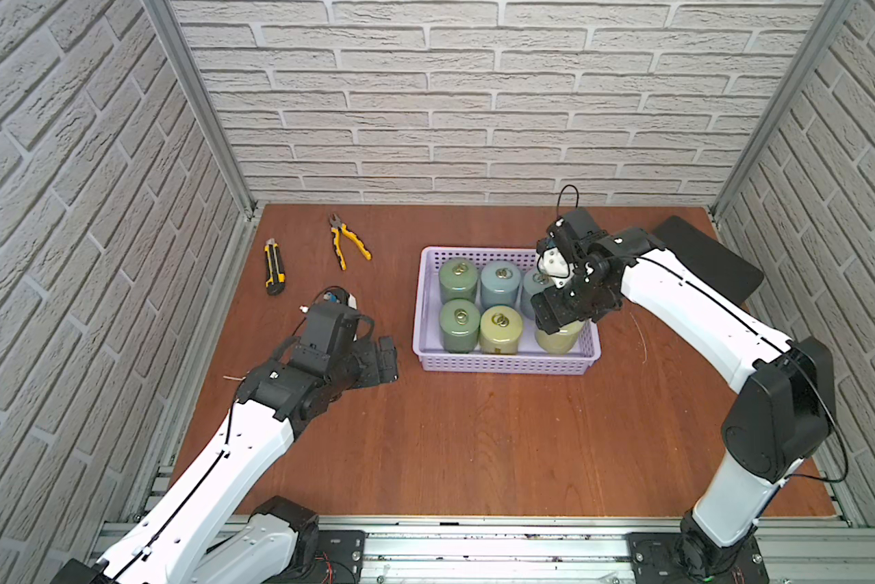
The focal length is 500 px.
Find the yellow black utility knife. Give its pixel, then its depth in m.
(275, 280), 1.068 m
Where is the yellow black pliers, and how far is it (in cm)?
(338, 227), 116.4 cm
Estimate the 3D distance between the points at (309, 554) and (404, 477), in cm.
20.5
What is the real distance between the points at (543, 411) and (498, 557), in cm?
24.8
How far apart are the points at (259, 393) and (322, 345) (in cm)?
8.9
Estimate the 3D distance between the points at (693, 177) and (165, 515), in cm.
119.8
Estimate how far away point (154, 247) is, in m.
0.89
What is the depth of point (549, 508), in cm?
80.8
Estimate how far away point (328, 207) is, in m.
1.23
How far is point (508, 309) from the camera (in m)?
0.94
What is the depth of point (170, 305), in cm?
94.9
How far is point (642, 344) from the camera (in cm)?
99.7
